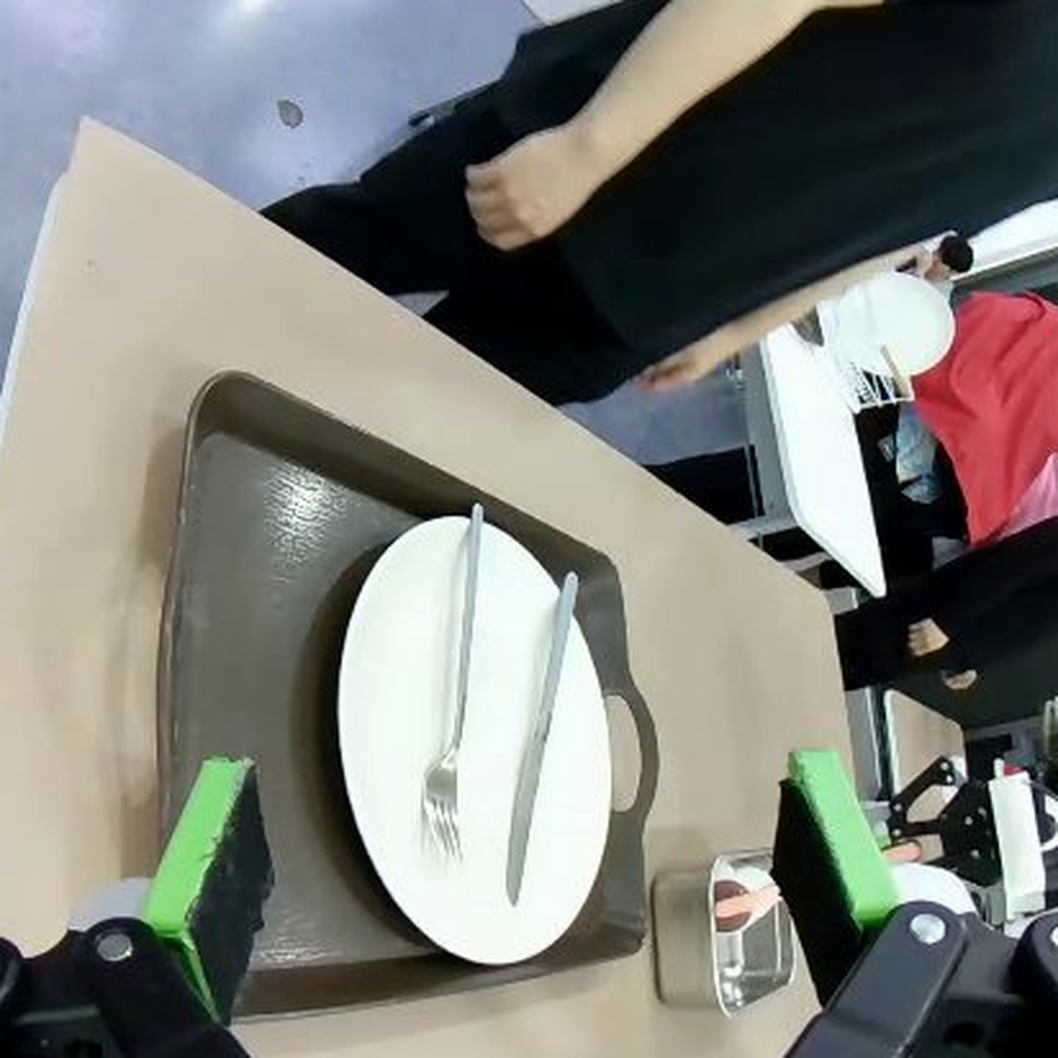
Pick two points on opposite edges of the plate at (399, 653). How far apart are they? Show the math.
Physical size ≈ 25.2 cm
Edge pixels: (449, 520), (498, 964)
Apparent size = √((498 − 449)² + (964 − 520)²) = 447 px
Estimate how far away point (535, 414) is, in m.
0.704
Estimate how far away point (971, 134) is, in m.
0.652
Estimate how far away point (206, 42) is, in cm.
172.7
